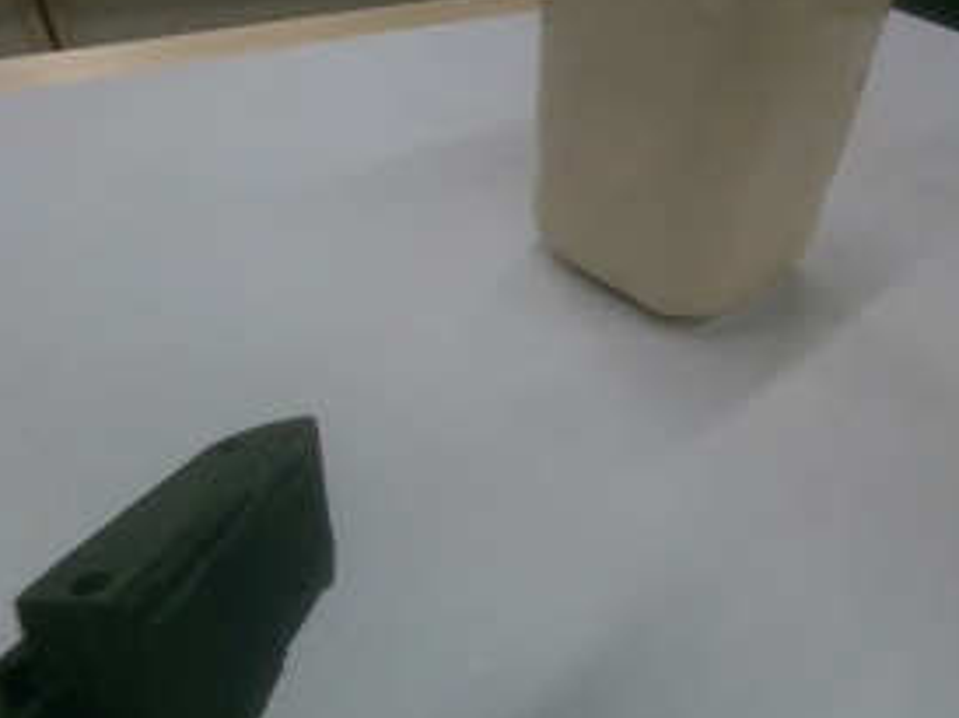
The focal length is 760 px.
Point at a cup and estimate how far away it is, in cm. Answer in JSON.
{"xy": [694, 127], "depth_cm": 19.9}
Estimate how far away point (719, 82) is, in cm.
19.0
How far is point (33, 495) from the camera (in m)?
0.18
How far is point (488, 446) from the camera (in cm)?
20.3
